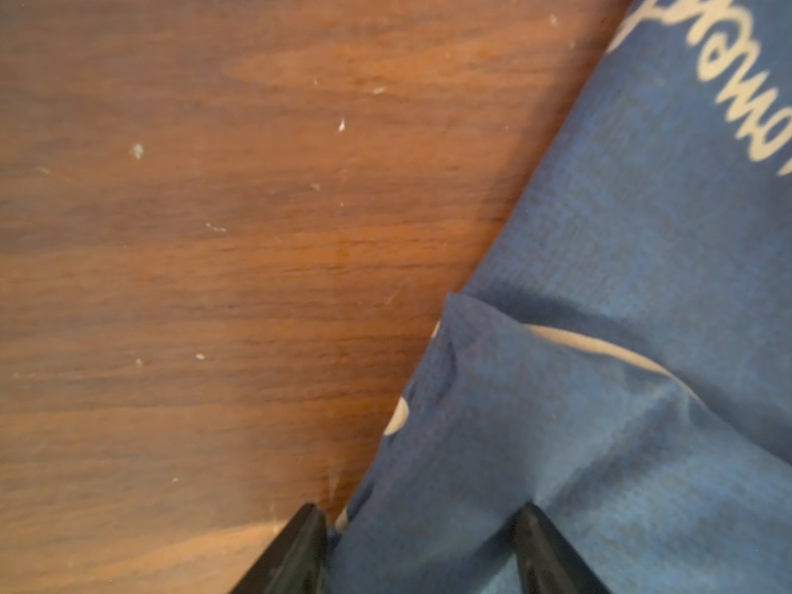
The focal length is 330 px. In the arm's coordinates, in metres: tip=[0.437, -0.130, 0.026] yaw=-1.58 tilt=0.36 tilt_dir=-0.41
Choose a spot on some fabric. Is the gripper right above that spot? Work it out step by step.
Fabric: at (694, 240)
Where the gripper would land: (414, 497)
Gap right in the image ≈ 0.074 m
Gap up in the image ≈ 0.067 m
Image right, in the arm's axes = (cos(yaw), sin(yaw)) = (cos(-1.58), sin(-1.58)) = (-0.009, -1.000)
Image up, in the arm's axes = (-sin(yaw), cos(yaw)) = (1.000, -0.009)
Move = gap right × image right + gap up × image up = 0.074 × (-0.009, -1.000) + 0.067 × (1.000, -0.009) = (0.066, -0.075) m
New position = tip + move = (0.437, -0.130) + (0.066, -0.075) = (0.503, -0.205) m
Length of the move = √(0.066² + (-0.075)²) = 0.100 m
Lined up (within 0.02 m)? 0.100 ≥ 0.02, so no
